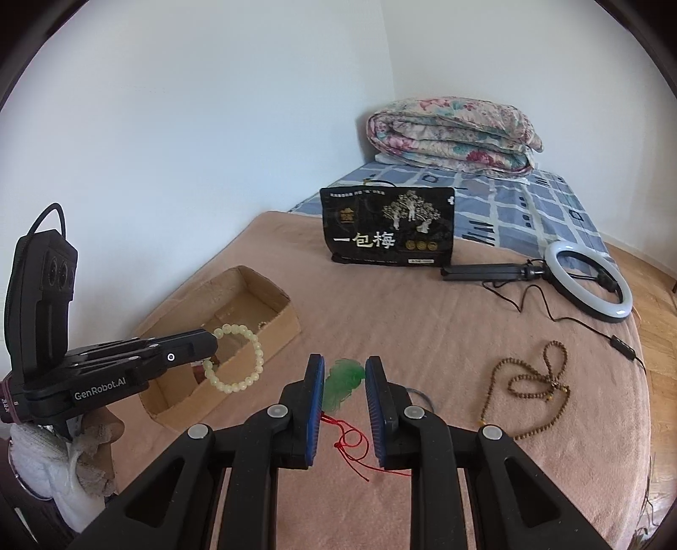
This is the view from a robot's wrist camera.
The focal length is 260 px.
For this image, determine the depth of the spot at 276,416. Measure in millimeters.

76 mm

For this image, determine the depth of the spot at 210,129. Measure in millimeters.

473 mm

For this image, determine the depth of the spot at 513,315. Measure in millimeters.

351 mm

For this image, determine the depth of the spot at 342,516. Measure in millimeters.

192 mm

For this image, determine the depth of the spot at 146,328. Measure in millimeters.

430 mm

